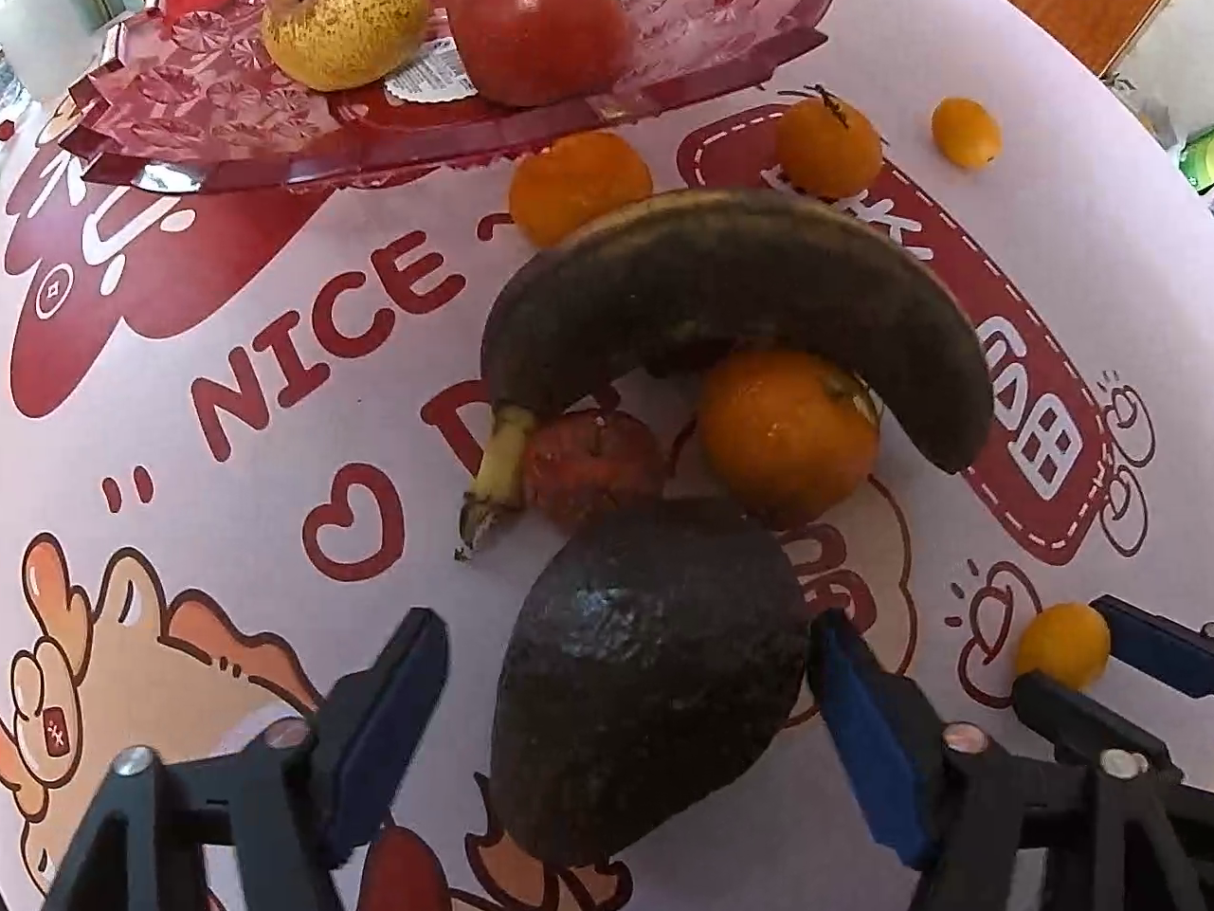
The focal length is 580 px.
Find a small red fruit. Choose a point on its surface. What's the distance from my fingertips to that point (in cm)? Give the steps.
Where the fingertips would meet: pixel (617, 620), depth ≈ 13.1 cm
Small red fruit: pixel (595, 458), depth ≈ 12.5 cm
Ahead = object depth - fingertip depth = 12.5 - 13.1 = -0.6 cm
Right of the fingertips ≈ -0.5 cm
Down from the fingertips ≈ -3.7 cm
Straight-line distance = √(ahead² + right² + down²) = √((-0.6)² + (-0.5)² + (-3.7)²) = 3.8 cm
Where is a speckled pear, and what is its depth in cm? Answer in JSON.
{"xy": [344, 9], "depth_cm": 14.1}
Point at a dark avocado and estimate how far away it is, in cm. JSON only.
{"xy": [649, 680], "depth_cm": 8.7}
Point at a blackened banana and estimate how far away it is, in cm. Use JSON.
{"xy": [738, 290], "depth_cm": 11.1}
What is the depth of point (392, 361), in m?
0.15
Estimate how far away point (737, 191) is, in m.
0.11
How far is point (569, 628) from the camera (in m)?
0.09
